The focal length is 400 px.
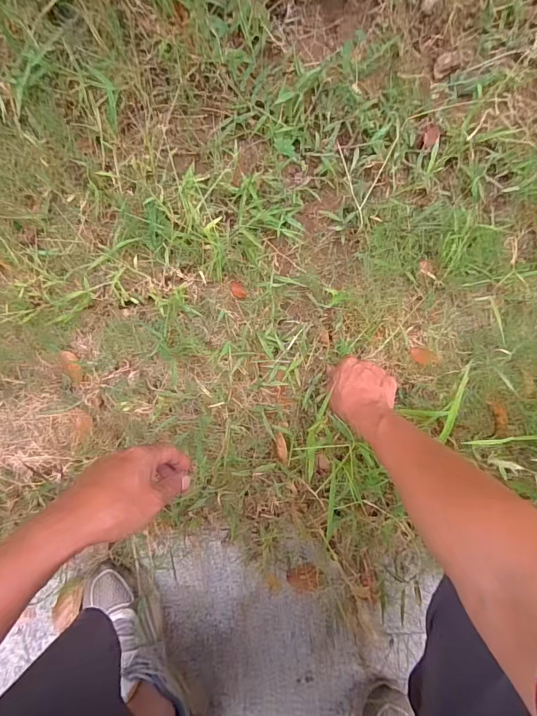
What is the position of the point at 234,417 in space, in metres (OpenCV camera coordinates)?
(-0.050, 0.088, 0.594)

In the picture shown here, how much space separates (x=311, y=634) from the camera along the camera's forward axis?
0.594 meters

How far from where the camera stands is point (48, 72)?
1.826 ft

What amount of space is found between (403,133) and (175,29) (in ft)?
1.131

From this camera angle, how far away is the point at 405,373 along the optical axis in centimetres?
61.2

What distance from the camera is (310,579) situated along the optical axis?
59.9 cm

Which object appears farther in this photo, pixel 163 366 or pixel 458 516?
pixel 163 366

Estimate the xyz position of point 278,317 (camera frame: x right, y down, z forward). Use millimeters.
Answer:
(16, -62, 608)

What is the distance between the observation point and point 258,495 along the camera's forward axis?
1.967 feet

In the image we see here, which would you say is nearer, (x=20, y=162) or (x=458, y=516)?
(x=458, y=516)

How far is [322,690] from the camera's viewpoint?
0.585m

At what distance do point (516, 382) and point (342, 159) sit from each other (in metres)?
0.415

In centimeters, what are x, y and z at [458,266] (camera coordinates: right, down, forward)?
(27.3, -13.1, 57.3)

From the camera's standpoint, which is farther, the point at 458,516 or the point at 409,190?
the point at 409,190

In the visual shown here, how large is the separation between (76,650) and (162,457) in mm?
200

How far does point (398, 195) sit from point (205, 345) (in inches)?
14.24

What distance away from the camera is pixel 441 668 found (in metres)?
0.356

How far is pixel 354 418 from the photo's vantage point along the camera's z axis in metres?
0.470

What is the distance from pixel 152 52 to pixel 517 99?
529 mm

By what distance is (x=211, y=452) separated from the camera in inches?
24.23

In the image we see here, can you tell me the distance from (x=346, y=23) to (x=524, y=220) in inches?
15.56
